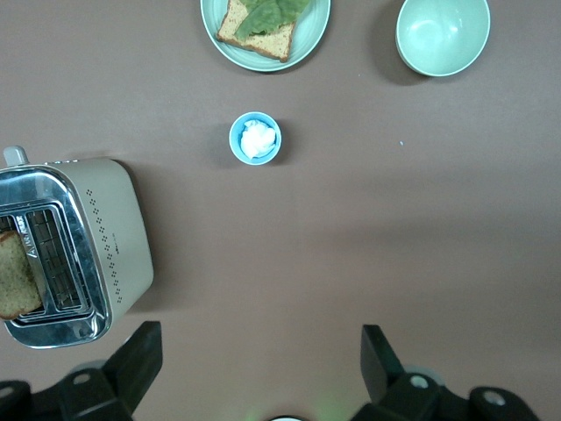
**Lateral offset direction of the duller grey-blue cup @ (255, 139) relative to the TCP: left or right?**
left

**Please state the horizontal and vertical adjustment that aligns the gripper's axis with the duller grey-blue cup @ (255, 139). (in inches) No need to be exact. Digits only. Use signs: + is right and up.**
(-1, 6)

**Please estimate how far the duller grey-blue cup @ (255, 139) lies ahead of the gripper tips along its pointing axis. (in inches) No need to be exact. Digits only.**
15

